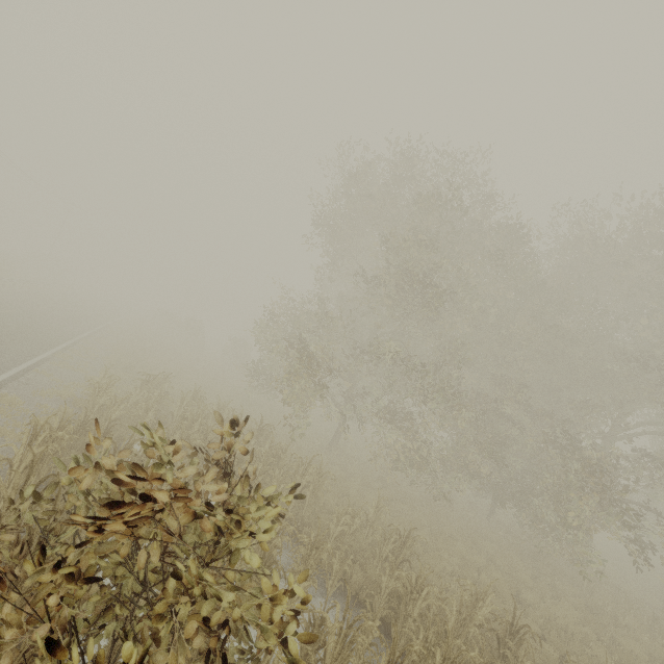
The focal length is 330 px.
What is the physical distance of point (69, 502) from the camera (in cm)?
297

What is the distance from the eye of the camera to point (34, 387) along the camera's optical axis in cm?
1146

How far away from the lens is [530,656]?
780 centimetres

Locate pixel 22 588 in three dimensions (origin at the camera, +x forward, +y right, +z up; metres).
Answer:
(3.95, -3.67, -3.05)

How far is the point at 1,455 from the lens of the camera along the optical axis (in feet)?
23.5

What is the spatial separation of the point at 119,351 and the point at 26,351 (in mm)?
5532

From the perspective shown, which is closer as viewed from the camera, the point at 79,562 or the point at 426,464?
the point at 79,562

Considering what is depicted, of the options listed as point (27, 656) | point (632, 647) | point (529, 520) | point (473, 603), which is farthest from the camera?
point (529, 520)

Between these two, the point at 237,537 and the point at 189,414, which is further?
the point at 189,414

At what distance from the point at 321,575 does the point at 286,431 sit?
36.7ft

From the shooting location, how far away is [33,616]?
267cm

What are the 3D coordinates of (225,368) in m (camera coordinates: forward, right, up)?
(32.85, -10.51, -3.67)

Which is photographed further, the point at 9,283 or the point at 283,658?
the point at 9,283

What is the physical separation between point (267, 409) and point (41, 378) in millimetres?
13093

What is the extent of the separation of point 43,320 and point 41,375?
10847 millimetres

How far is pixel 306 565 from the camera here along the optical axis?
654 centimetres

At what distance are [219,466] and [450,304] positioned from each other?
1587 centimetres

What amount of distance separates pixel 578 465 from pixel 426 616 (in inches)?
431

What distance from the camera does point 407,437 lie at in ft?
50.3

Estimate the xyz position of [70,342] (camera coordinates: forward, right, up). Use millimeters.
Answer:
(18568, -14581, -624)

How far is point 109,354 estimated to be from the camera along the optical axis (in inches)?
803

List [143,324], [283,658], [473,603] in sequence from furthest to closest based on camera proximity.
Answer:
1. [143,324]
2. [473,603]
3. [283,658]

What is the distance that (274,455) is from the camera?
1133 cm
